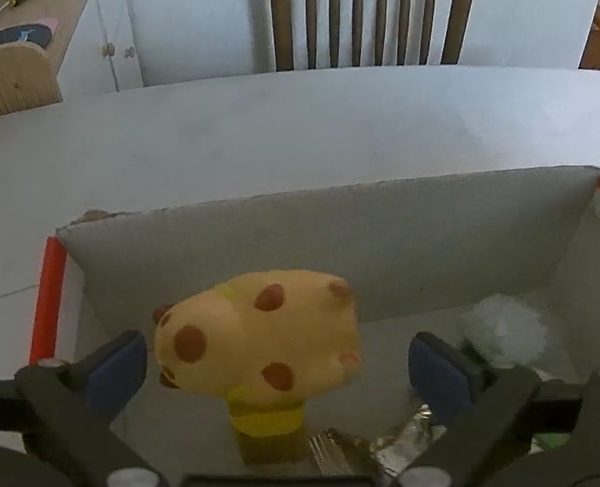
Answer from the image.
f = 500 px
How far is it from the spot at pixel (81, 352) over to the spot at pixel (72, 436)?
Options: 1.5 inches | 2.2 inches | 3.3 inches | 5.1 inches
5.1 inches
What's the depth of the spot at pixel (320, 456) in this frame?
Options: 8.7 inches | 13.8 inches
8.7 inches
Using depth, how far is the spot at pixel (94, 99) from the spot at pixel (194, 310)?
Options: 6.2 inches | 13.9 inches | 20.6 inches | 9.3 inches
13.9 inches
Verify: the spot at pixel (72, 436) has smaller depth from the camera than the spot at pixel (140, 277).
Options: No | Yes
Yes
